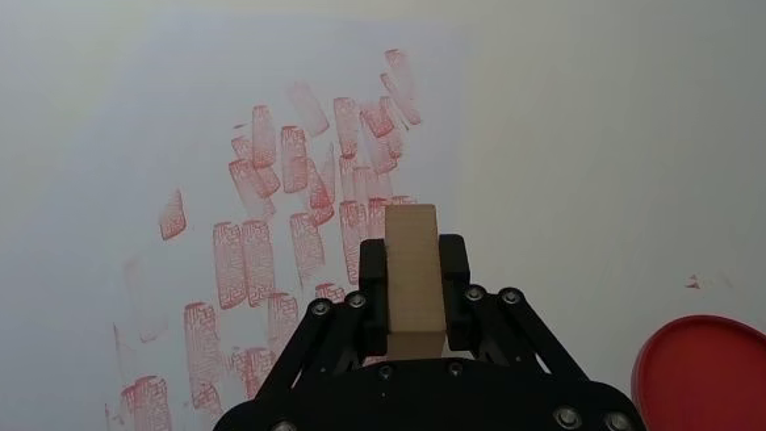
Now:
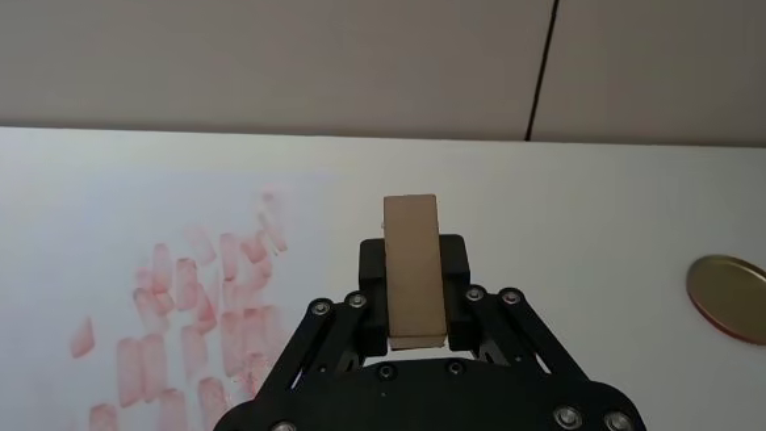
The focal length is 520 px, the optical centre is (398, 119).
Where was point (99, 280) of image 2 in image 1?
[188, 148]
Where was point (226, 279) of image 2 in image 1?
[344, 156]
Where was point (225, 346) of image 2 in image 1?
[346, 243]
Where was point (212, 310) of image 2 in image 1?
[327, 196]
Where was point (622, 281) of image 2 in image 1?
out of view
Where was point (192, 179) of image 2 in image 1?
[295, 27]
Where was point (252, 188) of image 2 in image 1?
[372, 41]
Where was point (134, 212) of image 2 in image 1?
[227, 66]
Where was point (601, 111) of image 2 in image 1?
out of view
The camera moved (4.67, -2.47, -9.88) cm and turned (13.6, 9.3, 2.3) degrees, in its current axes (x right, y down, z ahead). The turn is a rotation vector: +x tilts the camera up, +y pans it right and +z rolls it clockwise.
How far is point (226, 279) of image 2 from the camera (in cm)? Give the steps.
Match in image 1: (344, 156)
Lens distortion: small
Corrected for the turn = (344, 156) rotated by (-13.6, -9.3, -2.3) degrees = (256, 292)
Parallax in x = 256 - 226 = 30 px
Pixels from centre = 256 - 398 = -142 px
Depth = (focal length * move right - pixels from centre * move ahead) / parallax = (520 * 4.67 - (-142) * (-9.88)) / 30 = (2428.4 - 1402.96) / 30 = 1025.44 / 30 = 34.2 cm
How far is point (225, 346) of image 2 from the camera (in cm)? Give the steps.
Match in image 1: (346, 243)
Lens distortion: small
Corrected for the turn = (346, 243) rotated by (-13.6, -9.3, -2.3) degrees = (257, 395)
Parallax in y = 395 - 346 = 49 px
Pixels from centre = 395 - 119 = 276 px
Depth = (focal length * move down - pixels from centre * move ahead) / parallax = (520 * (-2.47) - 276 * (-9.88)) / 49 = (-1284.4 - (-2726.88)) / 49 = 1442.48 / 49 = 29.4 cm
